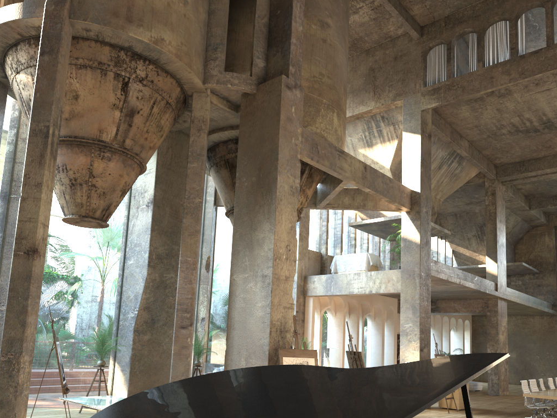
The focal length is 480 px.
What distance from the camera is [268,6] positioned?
1021 centimetres

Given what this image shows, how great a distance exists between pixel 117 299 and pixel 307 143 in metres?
29.8

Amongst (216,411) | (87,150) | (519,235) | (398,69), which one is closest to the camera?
(216,411)

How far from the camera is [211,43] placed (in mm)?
9664

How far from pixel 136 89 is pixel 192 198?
2.08m

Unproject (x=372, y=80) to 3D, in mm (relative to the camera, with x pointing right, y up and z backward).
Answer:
(3108, 4198, -16637)

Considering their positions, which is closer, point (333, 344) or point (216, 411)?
point (216, 411)

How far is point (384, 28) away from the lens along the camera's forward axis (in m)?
16.0

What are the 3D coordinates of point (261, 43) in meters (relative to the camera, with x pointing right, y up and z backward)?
(-0.34, 3.19, -9.91)

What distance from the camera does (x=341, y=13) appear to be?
13045 millimetres

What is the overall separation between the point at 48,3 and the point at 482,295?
16924 millimetres

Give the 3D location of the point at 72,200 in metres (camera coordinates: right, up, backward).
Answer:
(-3.66, 0.14, -8.67)

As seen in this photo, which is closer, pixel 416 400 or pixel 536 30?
pixel 416 400

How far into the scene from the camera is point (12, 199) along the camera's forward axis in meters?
10.7

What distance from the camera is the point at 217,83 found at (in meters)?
9.42

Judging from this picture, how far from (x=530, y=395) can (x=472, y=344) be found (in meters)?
18.9

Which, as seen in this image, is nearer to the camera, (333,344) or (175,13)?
(175,13)

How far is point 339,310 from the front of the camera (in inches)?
714

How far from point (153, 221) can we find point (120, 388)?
3.74 metres

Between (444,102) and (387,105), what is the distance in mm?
1994

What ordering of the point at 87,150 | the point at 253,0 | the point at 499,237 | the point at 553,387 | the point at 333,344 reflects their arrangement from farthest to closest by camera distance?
the point at 499,237 > the point at 333,344 > the point at 553,387 > the point at 253,0 > the point at 87,150

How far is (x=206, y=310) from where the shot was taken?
45.7 ft

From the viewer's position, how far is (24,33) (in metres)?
8.18
